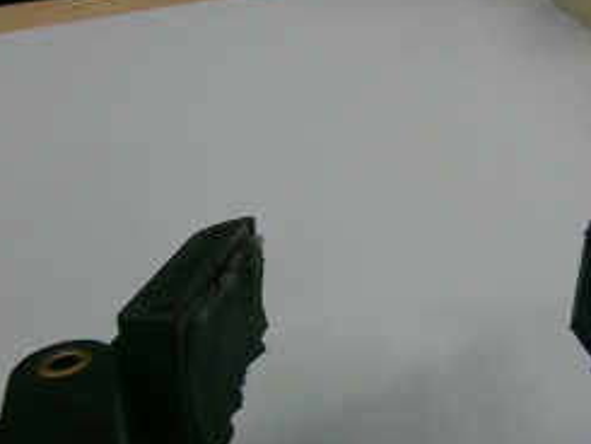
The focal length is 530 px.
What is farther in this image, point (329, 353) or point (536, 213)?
point (536, 213)

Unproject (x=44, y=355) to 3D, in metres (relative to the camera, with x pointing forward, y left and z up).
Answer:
(0.073, 0.032, -0.018)

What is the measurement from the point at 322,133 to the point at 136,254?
0.116 meters

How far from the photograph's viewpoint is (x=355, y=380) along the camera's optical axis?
0.185m

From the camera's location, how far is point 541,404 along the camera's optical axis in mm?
172

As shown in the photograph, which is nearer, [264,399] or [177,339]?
[177,339]

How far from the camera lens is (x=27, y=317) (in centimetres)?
21.5

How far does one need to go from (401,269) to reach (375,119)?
11.0 cm

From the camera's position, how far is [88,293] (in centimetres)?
22.1

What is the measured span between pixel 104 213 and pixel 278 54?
16.3cm

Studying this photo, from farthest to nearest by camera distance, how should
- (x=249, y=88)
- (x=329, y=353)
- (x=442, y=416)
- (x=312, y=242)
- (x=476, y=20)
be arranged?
(x=476, y=20) → (x=249, y=88) → (x=312, y=242) → (x=329, y=353) → (x=442, y=416)

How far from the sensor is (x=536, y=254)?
22.0cm

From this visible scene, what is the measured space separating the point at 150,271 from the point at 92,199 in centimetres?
5.7

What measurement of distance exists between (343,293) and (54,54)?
0.856 ft

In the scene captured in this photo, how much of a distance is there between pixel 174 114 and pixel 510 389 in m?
0.227

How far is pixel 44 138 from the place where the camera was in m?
0.295

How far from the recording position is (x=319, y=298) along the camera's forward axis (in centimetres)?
21.2

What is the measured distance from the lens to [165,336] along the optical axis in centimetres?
7.1

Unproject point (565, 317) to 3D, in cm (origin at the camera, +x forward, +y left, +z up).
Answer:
(19.6, -10.9, -3.8)

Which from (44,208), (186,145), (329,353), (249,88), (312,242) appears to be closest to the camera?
(329,353)

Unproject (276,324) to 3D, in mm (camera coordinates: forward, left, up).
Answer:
(204, 7, -40)

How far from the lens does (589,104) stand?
0.984 ft

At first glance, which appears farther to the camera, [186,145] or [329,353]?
[186,145]
